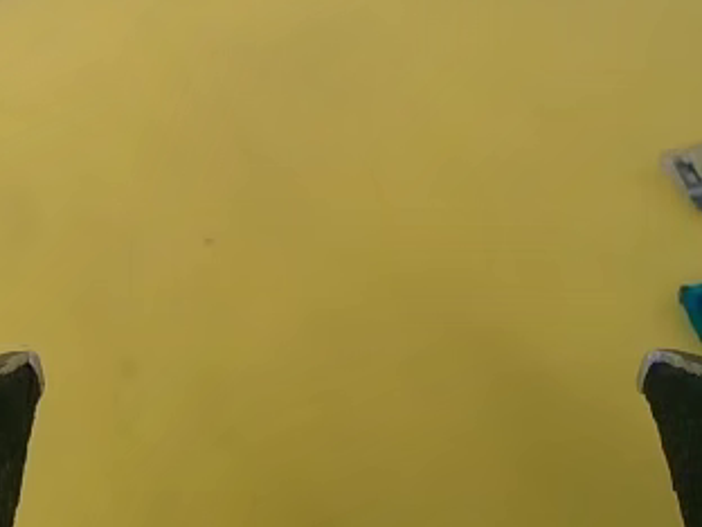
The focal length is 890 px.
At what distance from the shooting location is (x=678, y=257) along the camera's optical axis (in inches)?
7.41

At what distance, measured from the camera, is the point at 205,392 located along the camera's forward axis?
6.81 inches

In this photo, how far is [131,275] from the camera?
0.20 meters

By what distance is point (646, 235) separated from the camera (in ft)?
0.63

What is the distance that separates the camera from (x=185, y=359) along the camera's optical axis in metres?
0.18

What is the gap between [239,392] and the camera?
0.17 meters

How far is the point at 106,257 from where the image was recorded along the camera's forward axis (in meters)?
0.21

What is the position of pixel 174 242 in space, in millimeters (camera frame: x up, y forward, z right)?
(6, 208, -43)

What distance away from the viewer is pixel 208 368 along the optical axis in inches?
7.04

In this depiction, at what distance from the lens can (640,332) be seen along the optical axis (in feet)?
0.57
